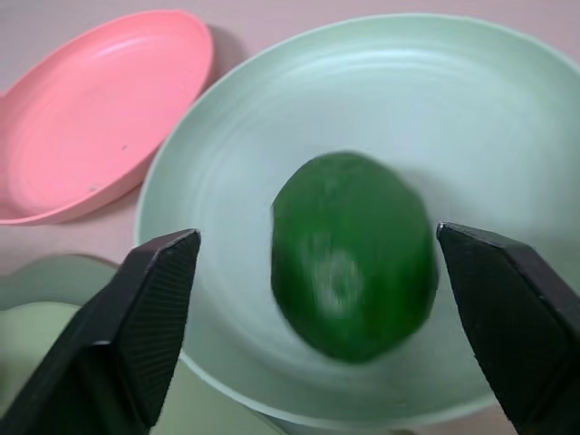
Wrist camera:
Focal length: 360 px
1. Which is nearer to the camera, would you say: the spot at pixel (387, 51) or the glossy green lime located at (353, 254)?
Should be the glossy green lime located at (353, 254).
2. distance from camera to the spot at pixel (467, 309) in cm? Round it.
Approximately 9 centimeters.
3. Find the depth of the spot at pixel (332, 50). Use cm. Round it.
21 centimeters.
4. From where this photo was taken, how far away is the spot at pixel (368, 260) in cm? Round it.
I'd estimate 10 centimeters.
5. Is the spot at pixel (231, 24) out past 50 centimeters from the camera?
No.
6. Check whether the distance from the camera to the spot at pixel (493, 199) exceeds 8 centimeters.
Yes.
